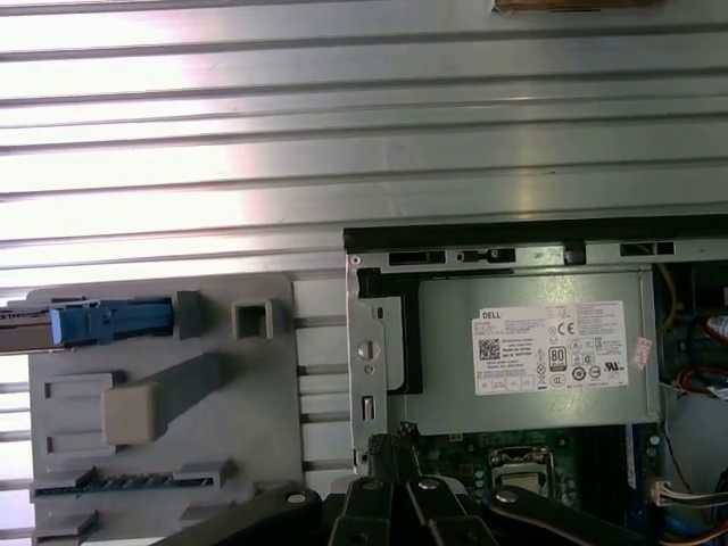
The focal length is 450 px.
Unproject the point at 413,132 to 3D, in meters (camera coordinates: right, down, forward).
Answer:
(0.042, -0.124, 0.382)

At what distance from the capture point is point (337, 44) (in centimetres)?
38.2

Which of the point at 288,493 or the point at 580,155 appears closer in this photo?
the point at 288,493

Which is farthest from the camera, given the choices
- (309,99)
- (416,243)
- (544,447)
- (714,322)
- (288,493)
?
(309,99)

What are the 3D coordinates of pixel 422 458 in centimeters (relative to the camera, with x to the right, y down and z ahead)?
(4.6, 14.3, 35.4)

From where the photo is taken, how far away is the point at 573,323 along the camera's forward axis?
222mm

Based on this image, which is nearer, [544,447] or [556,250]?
[556,250]

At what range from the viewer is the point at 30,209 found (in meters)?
0.374

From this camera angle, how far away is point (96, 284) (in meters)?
0.371

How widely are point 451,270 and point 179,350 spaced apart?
253mm

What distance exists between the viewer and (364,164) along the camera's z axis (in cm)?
38.1

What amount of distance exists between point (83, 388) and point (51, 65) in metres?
0.273

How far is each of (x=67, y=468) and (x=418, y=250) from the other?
1.131 ft

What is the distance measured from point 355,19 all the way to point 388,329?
11.86 inches

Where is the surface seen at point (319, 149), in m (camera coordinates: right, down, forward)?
(-0.038, -0.109, 0.380)

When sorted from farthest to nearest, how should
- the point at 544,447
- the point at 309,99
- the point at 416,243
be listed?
the point at 309,99, the point at 544,447, the point at 416,243

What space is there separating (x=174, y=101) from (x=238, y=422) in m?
0.274

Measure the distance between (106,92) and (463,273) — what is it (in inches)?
13.68

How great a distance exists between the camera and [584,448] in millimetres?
359

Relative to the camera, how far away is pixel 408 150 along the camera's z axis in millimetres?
382

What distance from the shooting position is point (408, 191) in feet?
1.250

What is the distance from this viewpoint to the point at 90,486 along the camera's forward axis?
0.342m
